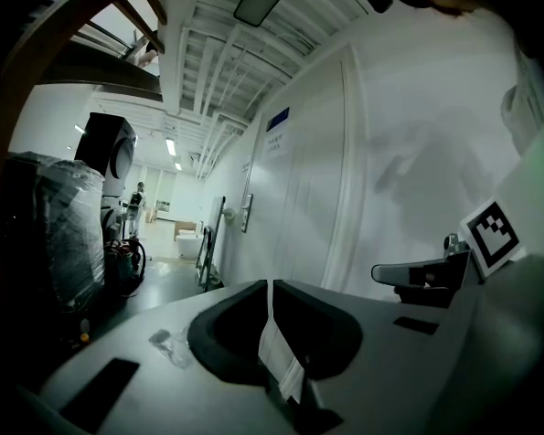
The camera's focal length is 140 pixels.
- How much farther away does the spot at (207,122) sit than the spot at (293,115)? I need it in feet.
- 3.4 ft
- Where along the depth axis is the spot at (239,250), counting from the camera? I need it in feet.
- 3.9 ft
- What is the distance between the camera and the spot at (206,280)? I need it in feet.
- 4.4 ft
- What's the camera's distance to the spot at (158,257)? I need it in feet.
- 6.7 ft
- Say the depth of the spot at (189,135). I need it in feet.
- 8.8 ft
- Estimate depth: the spot at (169,286). I need it in feet.
- 4.0 ft
- Distance, the spot at (189,135) to the spot at (206,280)? I need it in feet.
- 10.5 ft
